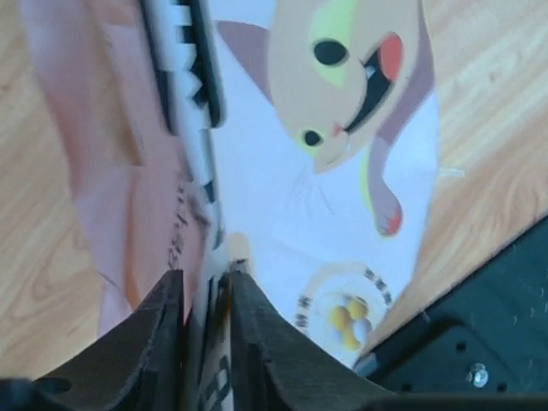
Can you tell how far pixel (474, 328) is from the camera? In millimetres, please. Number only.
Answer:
327
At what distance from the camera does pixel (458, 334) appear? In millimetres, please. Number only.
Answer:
324
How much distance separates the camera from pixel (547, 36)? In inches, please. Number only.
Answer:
11.0
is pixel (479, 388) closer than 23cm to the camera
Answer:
no
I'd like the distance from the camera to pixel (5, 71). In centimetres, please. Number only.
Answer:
25.8
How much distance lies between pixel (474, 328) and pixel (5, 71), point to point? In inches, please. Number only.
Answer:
11.7
